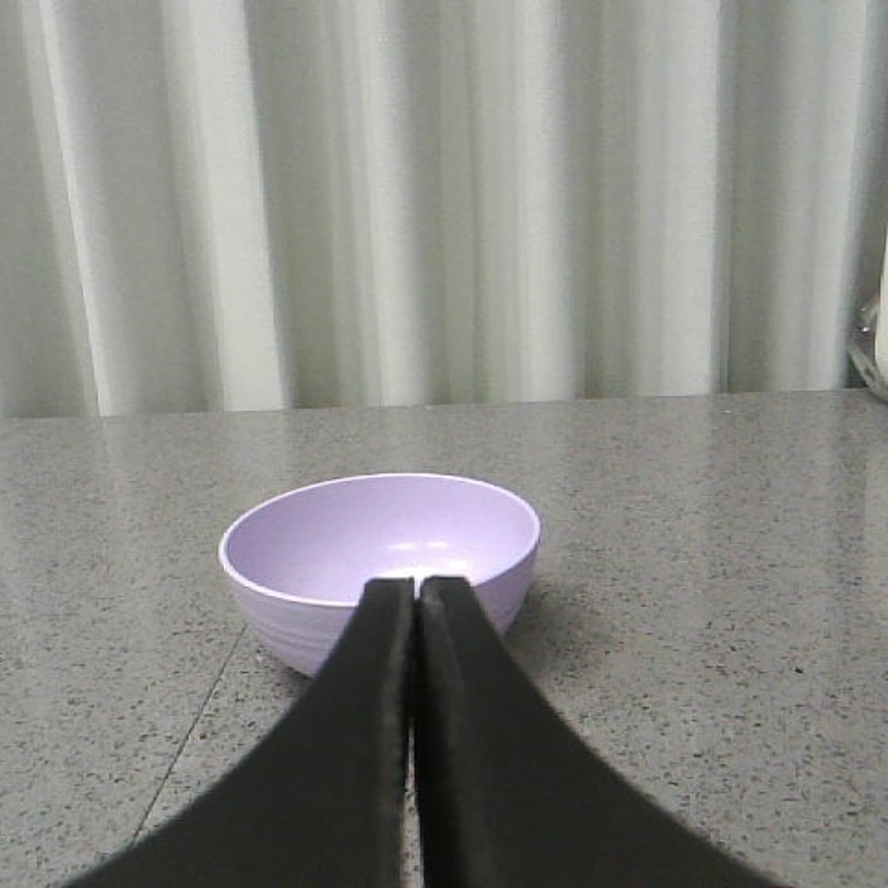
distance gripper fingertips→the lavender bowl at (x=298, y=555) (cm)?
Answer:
30.7 centimeters
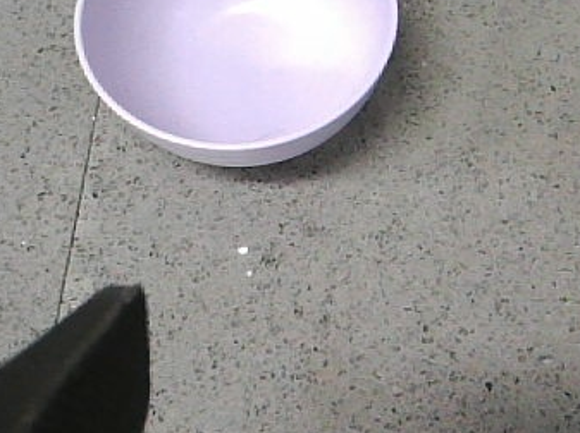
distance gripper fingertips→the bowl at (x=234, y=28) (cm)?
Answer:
30.3 centimeters
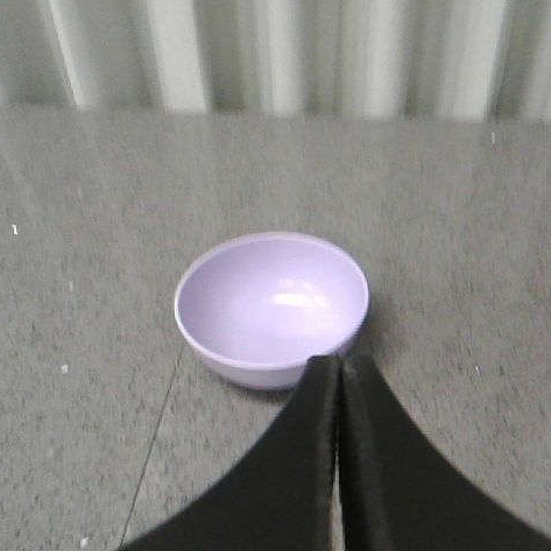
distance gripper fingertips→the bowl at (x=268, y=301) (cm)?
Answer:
33.3 centimeters
